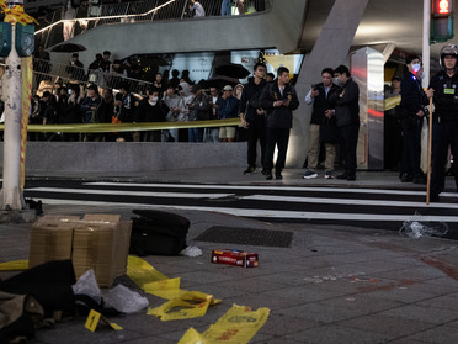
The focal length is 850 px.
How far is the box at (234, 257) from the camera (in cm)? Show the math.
Edge pixels: (210, 254), (258, 261)
True size ≈ 26.9 cm
Size in pixels = √((258 − 210)² + (261 − 254)²) = 49 px
Distance = focal length × true size ÷ size in pixels = 850 × 26.9 ÷ 49 = 466.6 cm
